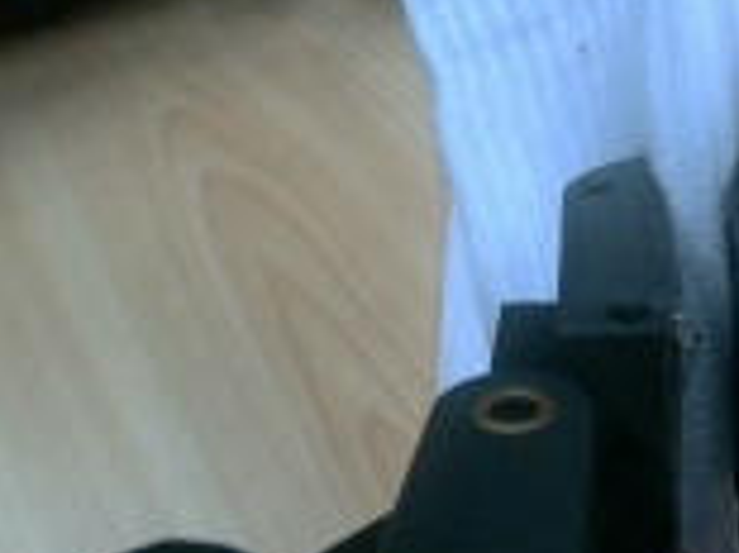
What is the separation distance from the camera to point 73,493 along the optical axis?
0.251 m

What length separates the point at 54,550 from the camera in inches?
9.65

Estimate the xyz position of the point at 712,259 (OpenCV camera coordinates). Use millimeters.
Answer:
(33, -2, 97)

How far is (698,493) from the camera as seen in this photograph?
8.9cm

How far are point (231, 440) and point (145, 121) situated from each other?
106 mm

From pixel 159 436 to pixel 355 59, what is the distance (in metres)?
0.120

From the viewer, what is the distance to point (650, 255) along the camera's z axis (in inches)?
3.32

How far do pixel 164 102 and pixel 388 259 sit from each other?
0.090 m

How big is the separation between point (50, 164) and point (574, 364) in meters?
0.256

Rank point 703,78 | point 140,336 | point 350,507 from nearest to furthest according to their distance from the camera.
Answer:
point 703,78
point 350,507
point 140,336

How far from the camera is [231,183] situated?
0.290 metres

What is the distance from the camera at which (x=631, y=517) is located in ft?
0.254

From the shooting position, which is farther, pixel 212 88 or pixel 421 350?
pixel 212 88

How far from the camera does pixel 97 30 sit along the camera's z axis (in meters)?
0.334

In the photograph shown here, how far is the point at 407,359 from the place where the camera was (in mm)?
250

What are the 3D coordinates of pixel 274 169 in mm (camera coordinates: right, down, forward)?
(-24, -29, 290)

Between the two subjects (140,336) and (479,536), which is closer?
(479,536)

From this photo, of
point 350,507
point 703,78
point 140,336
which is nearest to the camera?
point 703,78

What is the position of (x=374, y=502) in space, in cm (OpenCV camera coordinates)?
(0.2, 4.9, 23.3)

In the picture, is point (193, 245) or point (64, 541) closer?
point (64, 541)

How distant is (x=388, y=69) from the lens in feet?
0.991

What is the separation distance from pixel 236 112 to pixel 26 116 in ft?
0.202
